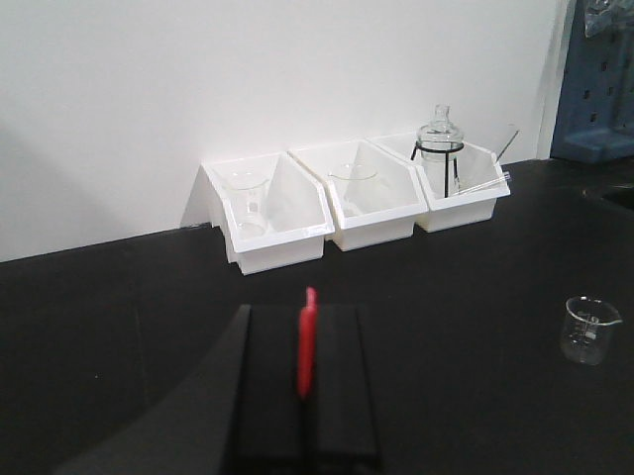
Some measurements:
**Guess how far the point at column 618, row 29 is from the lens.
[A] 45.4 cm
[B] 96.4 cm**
[B] 96.4 cm

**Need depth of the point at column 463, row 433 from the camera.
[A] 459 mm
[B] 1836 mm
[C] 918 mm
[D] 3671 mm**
[A] 459 mm

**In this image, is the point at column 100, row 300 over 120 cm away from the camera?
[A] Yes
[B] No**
[B] No

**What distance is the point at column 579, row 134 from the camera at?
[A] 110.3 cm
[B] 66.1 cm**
[A] 110.3 cm

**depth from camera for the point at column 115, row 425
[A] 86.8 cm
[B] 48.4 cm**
[B] 48.4 cm

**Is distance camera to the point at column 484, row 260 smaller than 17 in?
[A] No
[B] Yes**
[A] No

